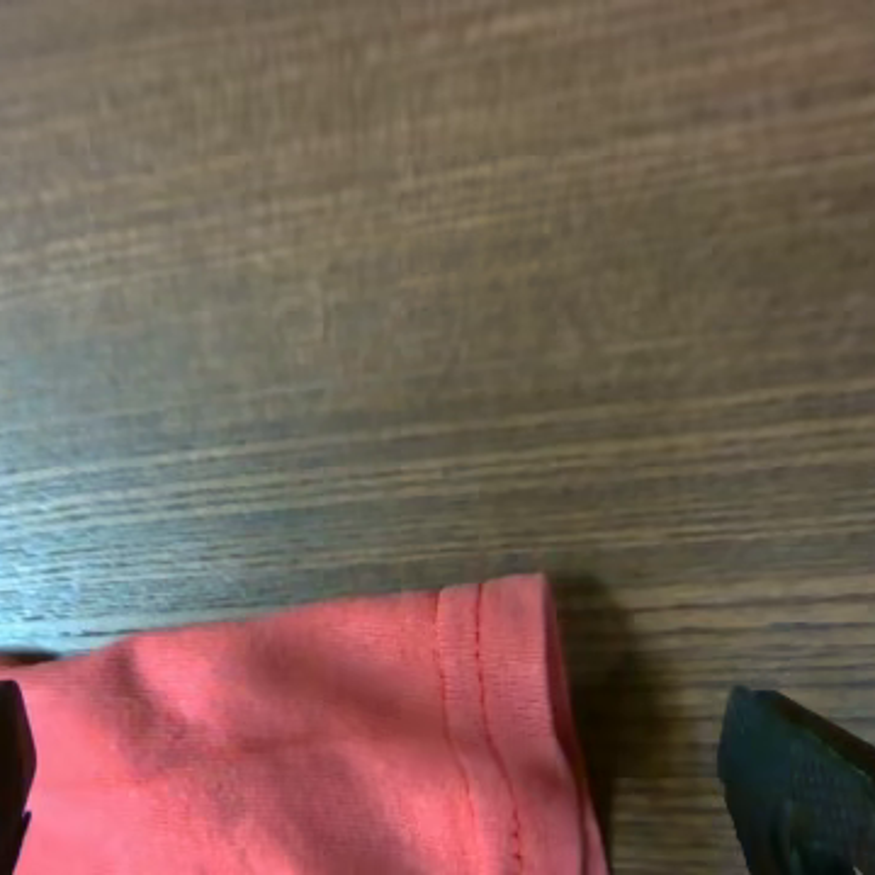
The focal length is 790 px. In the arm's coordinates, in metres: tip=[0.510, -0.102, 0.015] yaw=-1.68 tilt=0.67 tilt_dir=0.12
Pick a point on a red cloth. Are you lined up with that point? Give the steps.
Red cloth: at (334, 737)
Going straight down, the gripper lands at: (419, 704)
Offset right in the image ≈ -0.012 m
Offset up in the image ≈ -0.005 m
Image right, in the arm's axes = (cos(yaw), sin(yaw)) = (cos(-1.68), sin(-1.68)) = (-0.109, -0.994)
Image up, in the arm's axes = (-sin(yaw), cos(yaw)) = (0.994, -0.109)
Move = offset right × image right + offset up × image up = -0.012 × (-0.109, -0.994) + (-0.005) × (0.994, -0.109) = (-0.004, 0.012) m
New position = tip + move = (0.510, -0.102) + (-0.004, 0.012) = (0.506, -0.090) m
Distance to move = √((-0.004)² + 0.012²) = 0.013 m
Lined up (within 0.02 m)? 0.013 < 0.02, so yes
